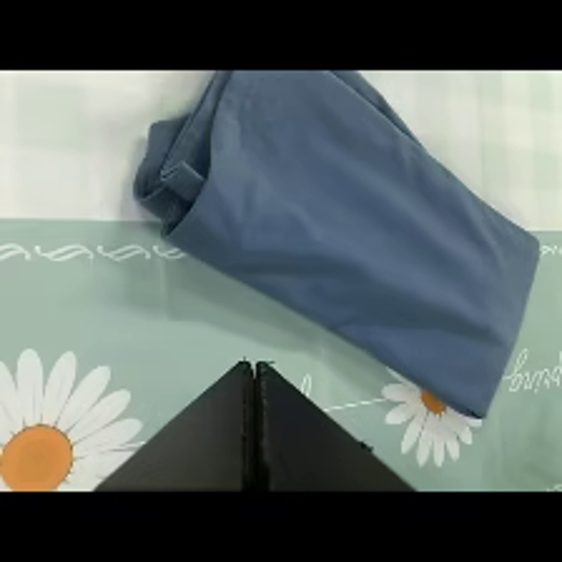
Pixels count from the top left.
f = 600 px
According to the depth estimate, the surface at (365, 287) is 16.3 inches from the camera.
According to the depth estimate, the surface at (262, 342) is 16.0 inches from the camera.
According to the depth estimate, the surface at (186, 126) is 14.6 inches from the camera.
